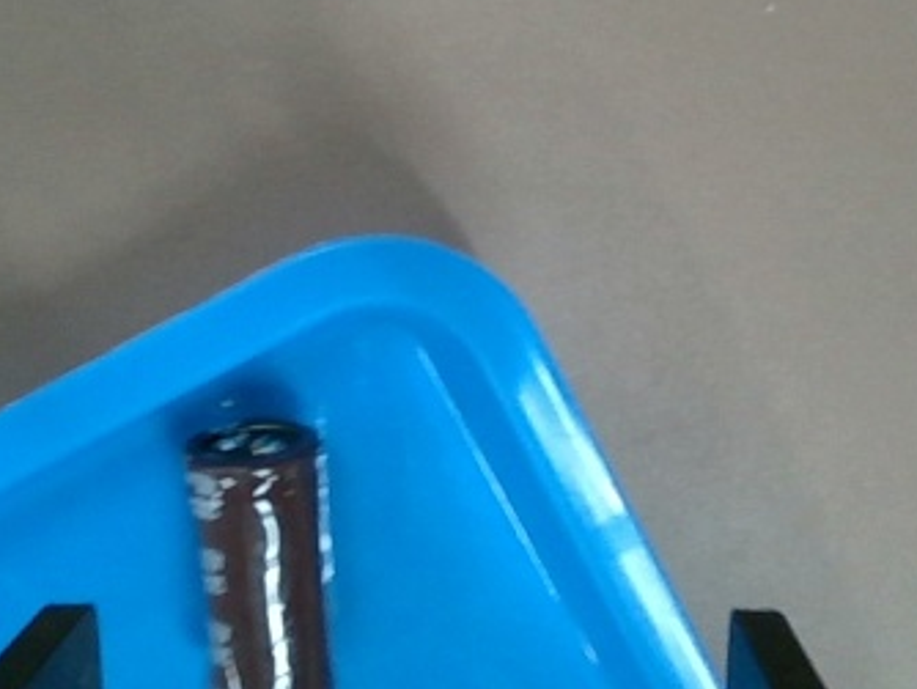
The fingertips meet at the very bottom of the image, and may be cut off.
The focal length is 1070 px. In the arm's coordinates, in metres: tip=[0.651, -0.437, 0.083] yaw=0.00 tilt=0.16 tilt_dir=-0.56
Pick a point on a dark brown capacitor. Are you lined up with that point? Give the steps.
Dark brown capacitor: pixel (256, 473)
Going straight down, the gripper lands at: (385, 470)
Error right in the picture ≈ -0.026 m
Error up in the picture ≈ 0.012 m
Picture right, in the arm's axes = (cos(yaw), sin(yaw)) = (cos(0.00), sin(0.00)) = (1.000, 0.000)
Picture up, in the arm's axes = (-sin(yaw), cos(yaw)) = (0.000, 1.000)
Move = error right * picture right + error up * picture up = -0.026 * (1.000, 0.000) + 0.012 * (0.000, 1.000) = (-0.026, 0.012) m
Goal = tip + move = (0.651, -0.437) + (-0.026, 0.012) = (0.625, -0.425) m
Length of the move = sqrt((-0.026)^2 + 0.012^2) = 0.029 m
Lined up (within 0.02 m)? 0.029 >= 0.02, so no
